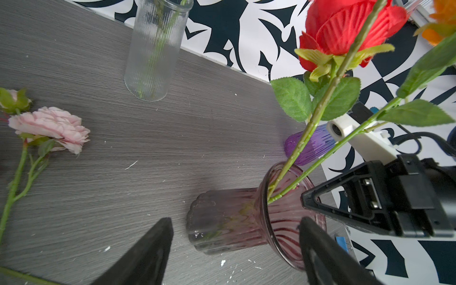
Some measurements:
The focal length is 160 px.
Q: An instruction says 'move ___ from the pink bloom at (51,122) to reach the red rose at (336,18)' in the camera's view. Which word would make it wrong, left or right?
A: left
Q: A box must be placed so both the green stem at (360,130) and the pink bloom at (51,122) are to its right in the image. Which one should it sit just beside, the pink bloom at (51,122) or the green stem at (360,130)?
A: the pink bloom
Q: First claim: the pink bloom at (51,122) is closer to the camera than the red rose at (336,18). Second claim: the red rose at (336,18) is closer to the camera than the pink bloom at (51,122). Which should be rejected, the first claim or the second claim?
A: the first claim
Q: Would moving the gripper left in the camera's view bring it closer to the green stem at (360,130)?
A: no
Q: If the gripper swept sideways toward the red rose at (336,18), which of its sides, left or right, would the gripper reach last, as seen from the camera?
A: right
